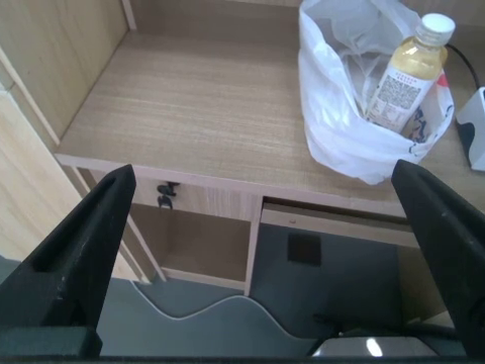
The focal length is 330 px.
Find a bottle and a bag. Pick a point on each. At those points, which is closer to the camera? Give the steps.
Bottle: pixel (418, 59), depth ~ 39.0 cm
Bag: pixel (354, 30), depth ~ 56.8 cm
Comparison: 39.0 < 56.8
Closer: bottle
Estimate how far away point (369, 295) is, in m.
1.044
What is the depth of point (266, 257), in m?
1.115
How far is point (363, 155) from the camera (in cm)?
40.8
